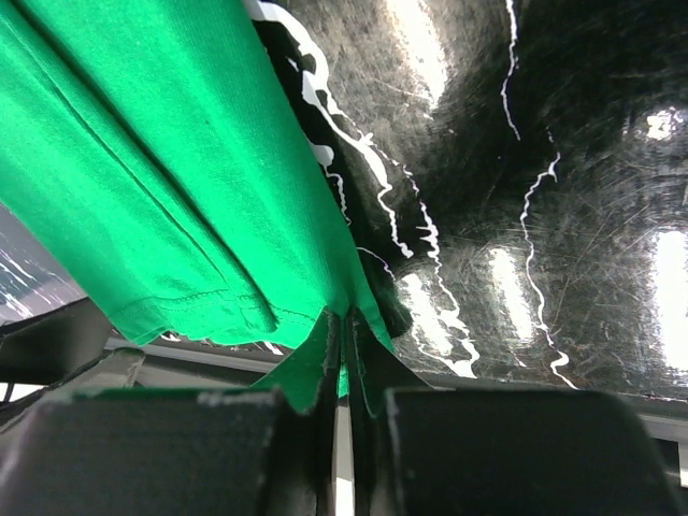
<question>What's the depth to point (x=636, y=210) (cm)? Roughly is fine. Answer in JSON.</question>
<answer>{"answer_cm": 9}</answer>
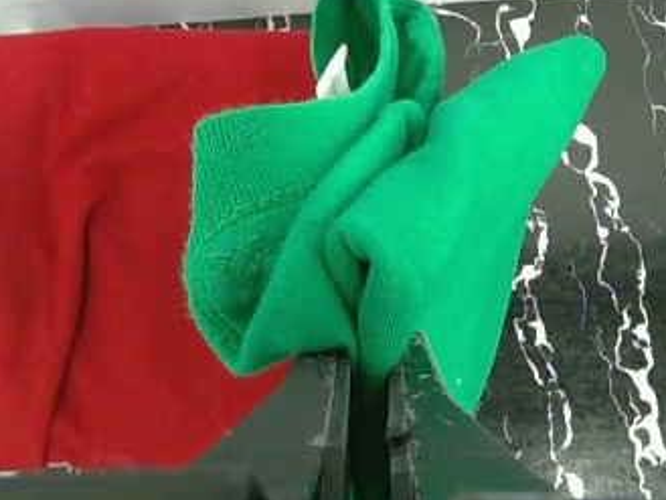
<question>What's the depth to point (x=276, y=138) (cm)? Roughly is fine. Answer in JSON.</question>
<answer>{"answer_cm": 14}</answer>
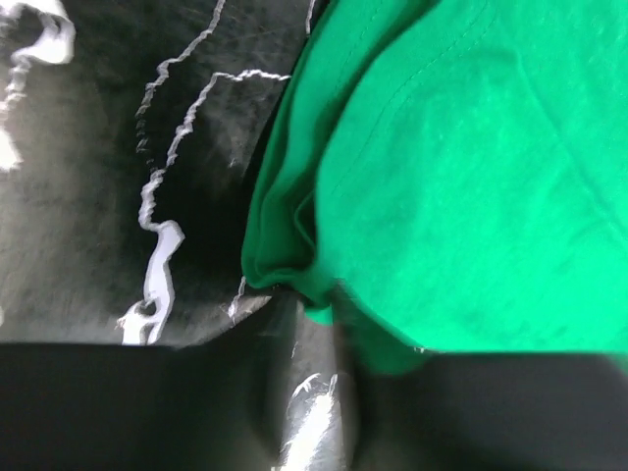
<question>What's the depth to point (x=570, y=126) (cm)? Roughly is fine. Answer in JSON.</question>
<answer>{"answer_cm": 19}</answer>
